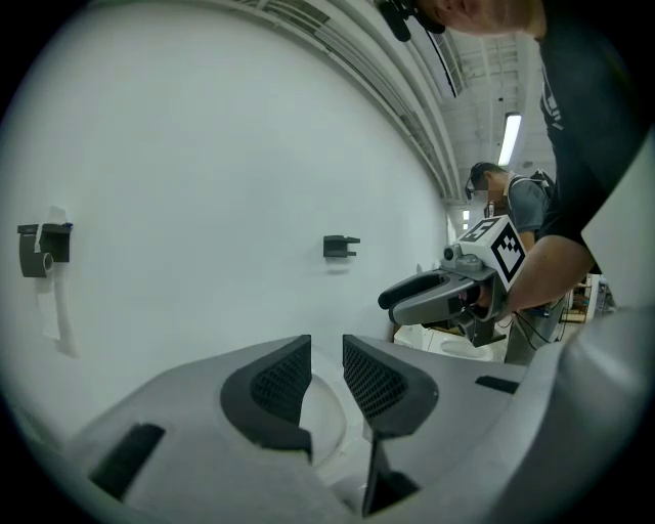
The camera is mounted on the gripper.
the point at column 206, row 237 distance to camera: 425 mm.
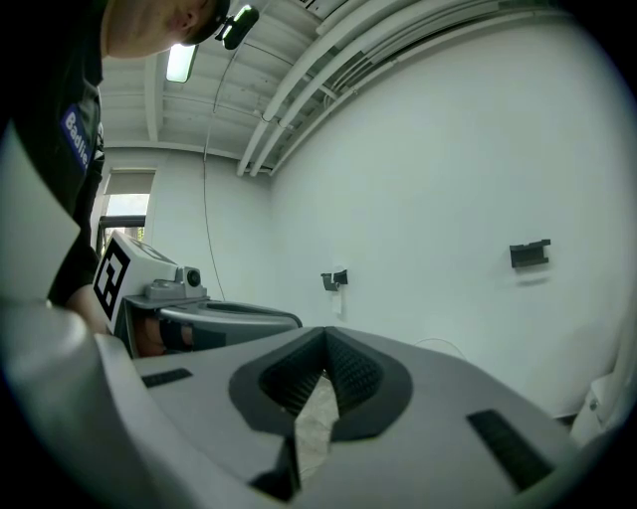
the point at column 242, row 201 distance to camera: 1851 mm.
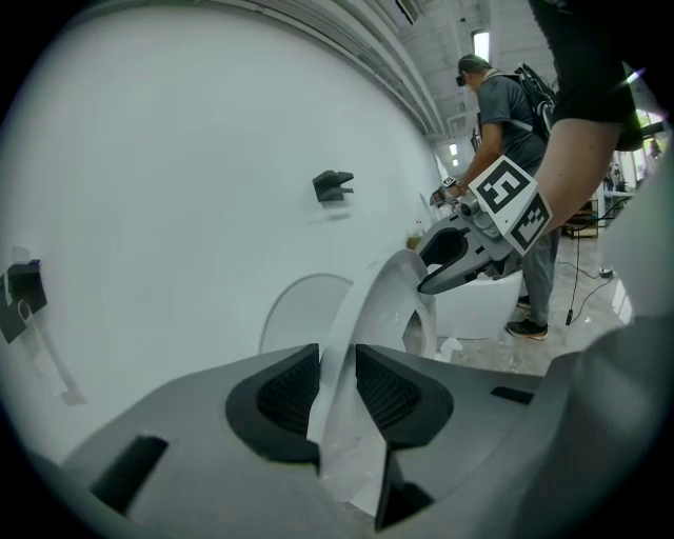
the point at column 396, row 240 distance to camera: 1175 mm.
